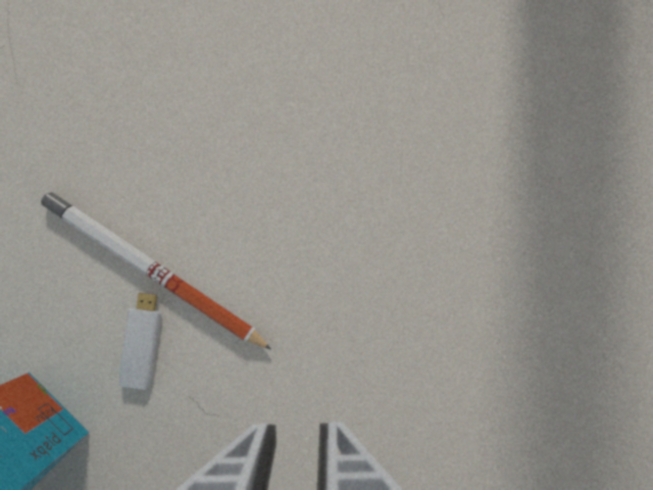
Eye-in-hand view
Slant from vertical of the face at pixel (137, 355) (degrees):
90
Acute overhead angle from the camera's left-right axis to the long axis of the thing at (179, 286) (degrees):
34
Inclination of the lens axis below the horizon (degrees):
88
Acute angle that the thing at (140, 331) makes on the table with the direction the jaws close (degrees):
80
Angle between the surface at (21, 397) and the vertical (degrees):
0
